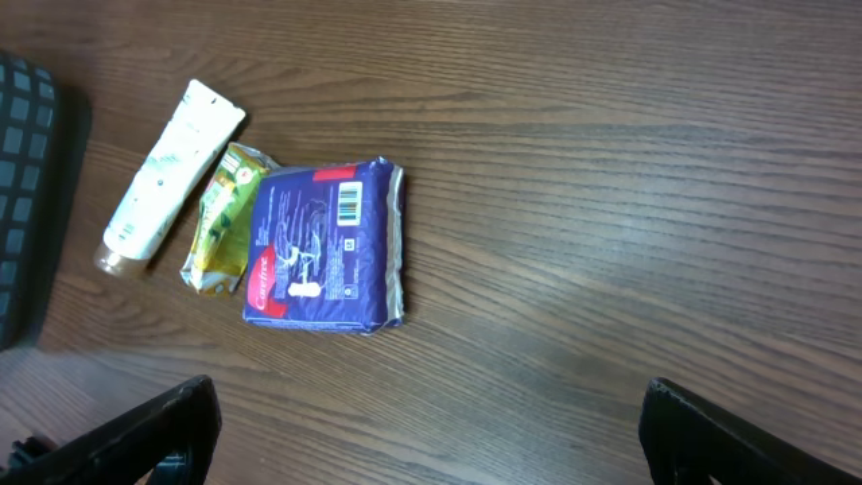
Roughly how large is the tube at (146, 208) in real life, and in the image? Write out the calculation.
Real span ≈ 21.1 cm
Edges: (105, 272), (219, 95)
Apparent span = √((219 − 105)² + (272 − 95)²) = 211 px
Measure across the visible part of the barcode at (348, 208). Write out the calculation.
Real span ≈ 3.2 cm
Edges: (348, 226), (350, 183)
Apparent span = √((350 − 348)² + (226 − 183)²) = 43 px
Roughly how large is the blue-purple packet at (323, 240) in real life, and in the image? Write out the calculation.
Real span ≈ 12.2 cm
Edges: (323, 169), (323, 330)
Apparent span = 330 − 169 = 161 px
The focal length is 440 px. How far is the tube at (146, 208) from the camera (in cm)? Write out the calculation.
Depth = focal length × real span ÷ apparent span = 440 × 21.1 ÷ 211 = 44.0 cm
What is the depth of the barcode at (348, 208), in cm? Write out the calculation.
Depth = focal length × real span ÷ apparent span = 440 × 3.2 ÷ 43 = 32.7 cm
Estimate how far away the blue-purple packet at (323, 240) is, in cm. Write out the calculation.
Depth = focal length × real span ÷ apparent span = 440 × 12.2 ÷ 161 = 33.3 cm
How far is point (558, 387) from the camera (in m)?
0.313
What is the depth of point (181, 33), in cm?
48.4
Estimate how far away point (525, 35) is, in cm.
34.1
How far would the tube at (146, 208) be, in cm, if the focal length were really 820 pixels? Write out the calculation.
Depth = focal length × real span ÷ apparent span = 820 × 21.1 ÷ 211 = 82.0 cm
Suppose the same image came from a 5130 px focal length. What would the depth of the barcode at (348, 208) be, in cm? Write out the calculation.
Depth = focal length × real span ÷ apparent span = 5130 × 3.2 ÷ 43 = 381.8 cm
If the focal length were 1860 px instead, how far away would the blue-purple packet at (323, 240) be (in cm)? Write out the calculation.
Depth = focal length × real span ÷ apparent span = 1860 × 12.2 ÷ 161 = 140.9 cm
